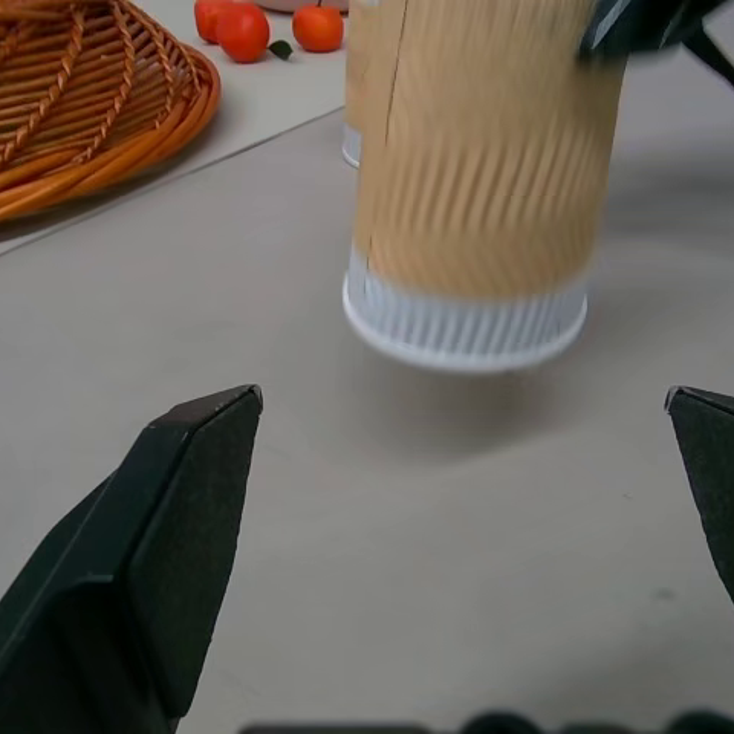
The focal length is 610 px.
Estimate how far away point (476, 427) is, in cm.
19.7
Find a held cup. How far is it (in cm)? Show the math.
Pixel: (474, 201)
Endpoints: (358, 184), (606, 187)
Size in pixels = √((606 − 358)² + (187 − 184)²) = 248 px
Real size ≈ 6.5 cm
Depth = focal length × real size / size in pixels = 610 × 6.5 / 248 = 16.0 cm
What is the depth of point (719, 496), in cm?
8.9
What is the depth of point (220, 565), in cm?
8.1
